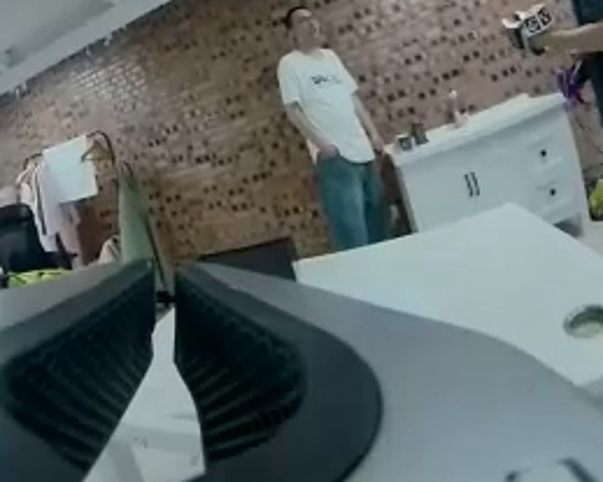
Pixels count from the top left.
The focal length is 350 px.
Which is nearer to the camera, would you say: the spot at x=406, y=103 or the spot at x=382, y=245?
the spot at x=382, y=245

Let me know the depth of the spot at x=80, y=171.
7.6 feet

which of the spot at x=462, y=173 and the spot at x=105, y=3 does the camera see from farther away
the spot at x=105, y=3

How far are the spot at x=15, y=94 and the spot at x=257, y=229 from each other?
9.6 feet

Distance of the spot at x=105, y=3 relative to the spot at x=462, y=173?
10.1 feet

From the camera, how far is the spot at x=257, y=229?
8.8 feet

